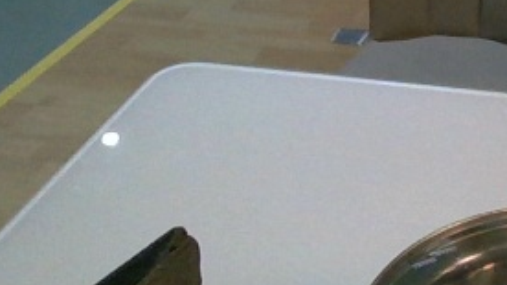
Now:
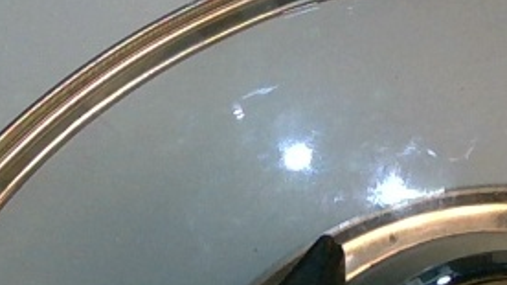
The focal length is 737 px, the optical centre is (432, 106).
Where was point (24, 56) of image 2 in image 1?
[225, 195]
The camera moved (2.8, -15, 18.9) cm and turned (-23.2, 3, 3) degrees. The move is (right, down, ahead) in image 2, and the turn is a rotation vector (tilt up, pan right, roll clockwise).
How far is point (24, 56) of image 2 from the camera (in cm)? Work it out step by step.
Same point in image 1: (225, 195)
Lens distortion: small
With the camera's turn undone = (225, 195) rotated by (23.2, -3, -3) degrees = (172, -98)
Disparity in y = -98 - 56 = -154 px
Pixels from centre = -98 - 106 = -204 px
Depth = (focal length * move down - pixels from centre * move ahead) / disparity = (737 * (-15) - (-204) * 18.9) / (-154) = (-11055 - (-3855.6)) / (-154) = -7199.4 / (-154) = 46.7 cm
